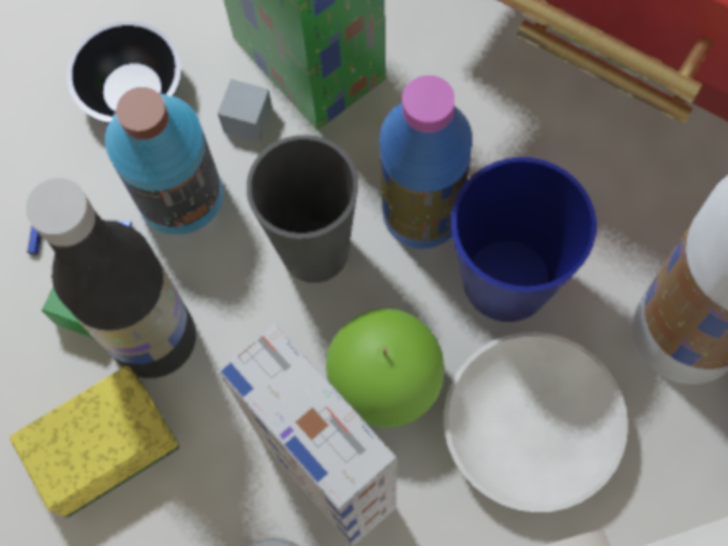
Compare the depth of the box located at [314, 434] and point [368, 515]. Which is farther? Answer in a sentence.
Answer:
I think point [368, 515].
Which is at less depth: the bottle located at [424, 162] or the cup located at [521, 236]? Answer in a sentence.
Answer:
The bottle is nearer.
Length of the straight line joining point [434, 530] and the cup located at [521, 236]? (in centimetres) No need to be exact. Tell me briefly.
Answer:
21 cm
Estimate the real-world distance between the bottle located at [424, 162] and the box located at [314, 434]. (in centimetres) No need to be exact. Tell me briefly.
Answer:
Around 19 cm.
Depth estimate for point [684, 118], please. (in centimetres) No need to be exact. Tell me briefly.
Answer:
67 cm, roughly.
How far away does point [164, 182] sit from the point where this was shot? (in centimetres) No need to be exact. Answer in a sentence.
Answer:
Point [164, 182] sits about 71 cm away.
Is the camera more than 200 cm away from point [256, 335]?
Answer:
No.
